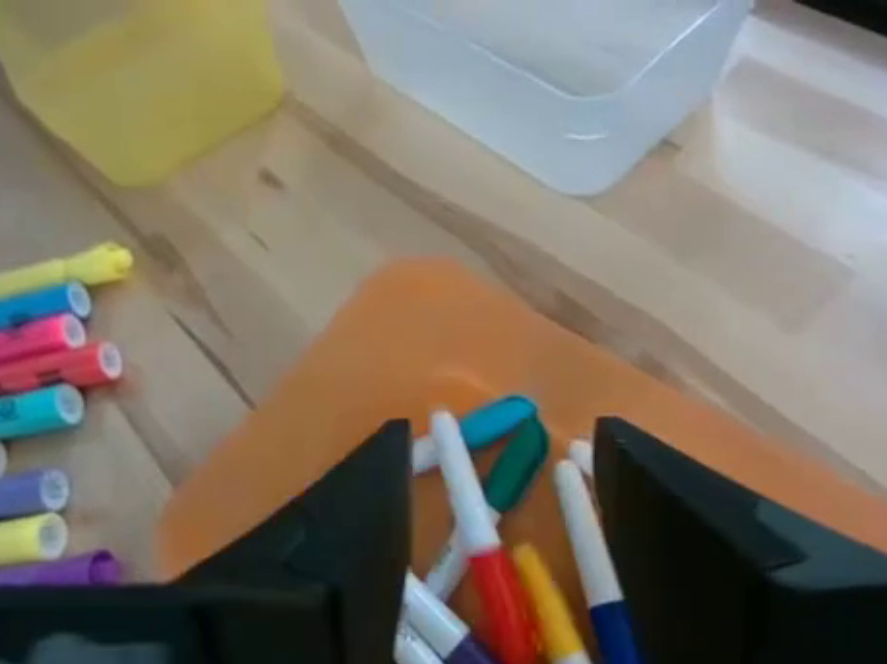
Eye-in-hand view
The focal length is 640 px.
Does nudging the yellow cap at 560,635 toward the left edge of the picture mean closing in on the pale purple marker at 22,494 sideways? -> yes
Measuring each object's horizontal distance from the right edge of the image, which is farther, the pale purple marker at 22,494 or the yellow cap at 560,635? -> the pale purple marker
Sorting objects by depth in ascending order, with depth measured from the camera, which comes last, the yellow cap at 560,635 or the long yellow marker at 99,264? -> the long yellow marker
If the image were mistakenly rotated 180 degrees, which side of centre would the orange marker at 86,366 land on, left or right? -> right
